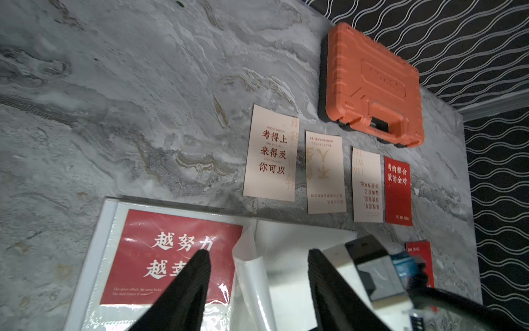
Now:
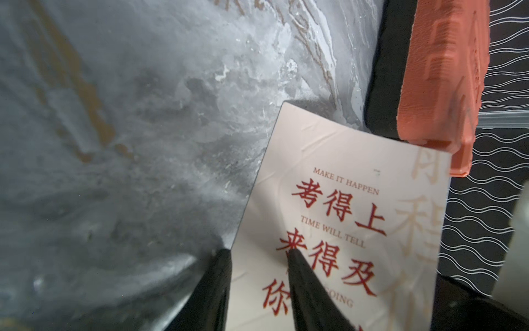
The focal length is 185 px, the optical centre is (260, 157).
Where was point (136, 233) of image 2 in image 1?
[233, 146]
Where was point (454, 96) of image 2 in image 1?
[349, 97]
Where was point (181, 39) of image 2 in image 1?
[239, 101]
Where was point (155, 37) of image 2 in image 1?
[234, 101]
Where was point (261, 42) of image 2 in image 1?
[261, 96]
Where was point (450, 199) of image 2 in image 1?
[473, 183]
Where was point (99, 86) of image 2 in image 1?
[225, 113]
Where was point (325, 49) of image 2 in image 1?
[287, 93]
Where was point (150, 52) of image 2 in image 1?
[233, 105]
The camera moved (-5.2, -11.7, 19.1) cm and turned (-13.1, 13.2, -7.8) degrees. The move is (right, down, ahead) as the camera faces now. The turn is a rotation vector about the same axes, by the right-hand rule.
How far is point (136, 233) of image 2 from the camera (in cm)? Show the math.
Same point in image 1: (233, 146)
Lens distortion: small
Without the rotation = (233, 146) rotated by (13.1, -13.2, 7.8) degrees = (190, 93)
Disparity in y = 93 - 233 = -140 px
Pixels from centre = 93 - 157 = -64 px
Depth = (focal length × move down - pixels from centre × move ahead) / disparity = (185 × (-11.7) - (-64) × 19.1) / (-140) = (-2164.5 - (-1222.4)) / (-140) = -942.1 / (-140) = 6.7 cm
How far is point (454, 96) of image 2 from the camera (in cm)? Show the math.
Same point in image 1: (349, 97)
Lens distortion: small
Without the rotation = (349, 97) rotated by (13.1, -13.2, 7.8) degrees = (317, 64)
Disparity in x = 317 - 454 = -137 px
Pixels from centre = 317 - 260 = 57 px
Depth = (focal length × move right - pixels from centre × move ahead) / disparity = (185 × (-5.2) - 57 × 19.1) / (-137) = (-962 - 1088.7) / (-137) = -2050.7 / (-137) = 15.0 cm
